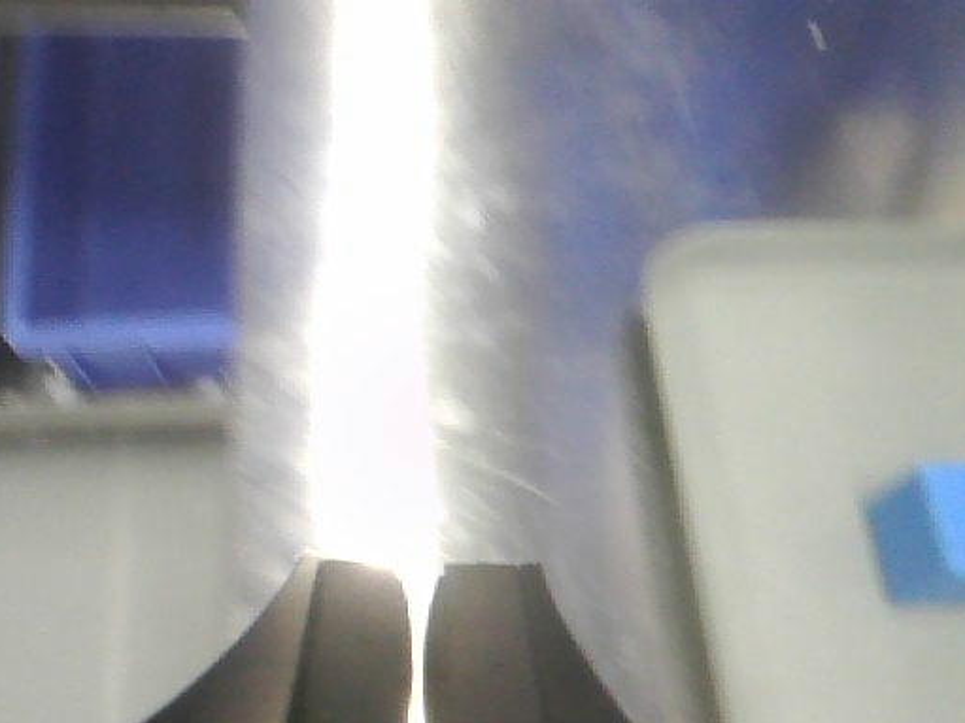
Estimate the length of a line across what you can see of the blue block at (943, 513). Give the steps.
Physical span ≈ 4.0 cm
Opposite edges: (943, 463), (943, 599)
Span in the image = 599 − 463 = 136 px
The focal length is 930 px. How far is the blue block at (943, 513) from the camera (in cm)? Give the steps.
Distance from the camera = focal length × physical span / span in the image = 930 × 4.0 / 136 = 27.4 cm
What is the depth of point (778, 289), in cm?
33.9
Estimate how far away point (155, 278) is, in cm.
92.8
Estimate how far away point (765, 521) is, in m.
0.298
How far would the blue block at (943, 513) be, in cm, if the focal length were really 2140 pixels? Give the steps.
Distance from the camera = focal length × physical span / span in the image = 2140 × 4.0 / 136 = 62.9 cm
